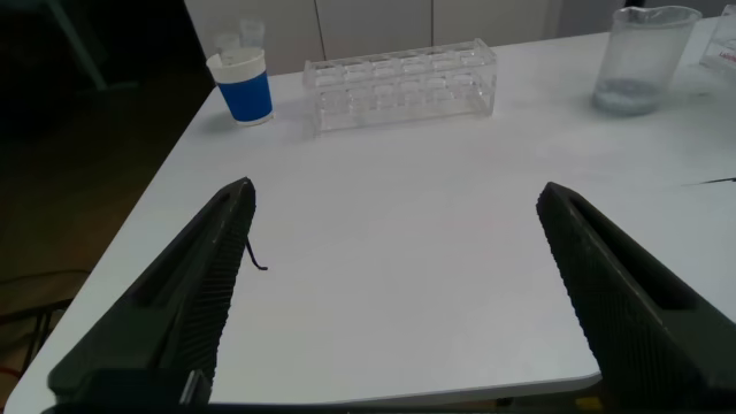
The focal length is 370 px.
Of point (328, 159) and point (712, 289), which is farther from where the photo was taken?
point (328, 159)

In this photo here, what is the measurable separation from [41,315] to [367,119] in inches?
45.81

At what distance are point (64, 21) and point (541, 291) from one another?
3.72 meters

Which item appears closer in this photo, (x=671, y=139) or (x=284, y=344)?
(x=284, y=344)

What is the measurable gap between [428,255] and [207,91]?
2766mm

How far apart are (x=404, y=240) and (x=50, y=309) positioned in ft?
3.88

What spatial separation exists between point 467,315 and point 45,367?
31.9 cm

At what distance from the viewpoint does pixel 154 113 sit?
2506mm

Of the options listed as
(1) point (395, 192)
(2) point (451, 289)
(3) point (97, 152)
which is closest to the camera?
(2) point (451, 289)

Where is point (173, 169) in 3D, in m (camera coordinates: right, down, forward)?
(-0.239, -0.046, 0.471)

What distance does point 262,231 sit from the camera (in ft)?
1.20

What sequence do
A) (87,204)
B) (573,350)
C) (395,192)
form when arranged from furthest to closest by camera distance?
(87,204), (395,192), (573,350)

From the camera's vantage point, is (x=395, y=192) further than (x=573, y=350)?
Yes

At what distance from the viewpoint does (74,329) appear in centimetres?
30.5

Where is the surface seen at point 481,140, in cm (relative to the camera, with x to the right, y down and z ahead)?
(14.2, -7.7, 43.9)

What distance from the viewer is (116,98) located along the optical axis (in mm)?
2802

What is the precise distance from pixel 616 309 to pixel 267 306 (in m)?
0.26

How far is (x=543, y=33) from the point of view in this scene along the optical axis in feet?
3.56

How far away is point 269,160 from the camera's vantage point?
0.46m

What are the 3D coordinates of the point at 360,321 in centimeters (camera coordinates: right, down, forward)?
(0.0, 8.7, 28.0)

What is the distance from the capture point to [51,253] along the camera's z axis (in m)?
1.56

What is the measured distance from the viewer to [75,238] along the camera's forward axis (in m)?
1.62

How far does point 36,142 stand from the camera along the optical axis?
2396 millimetres
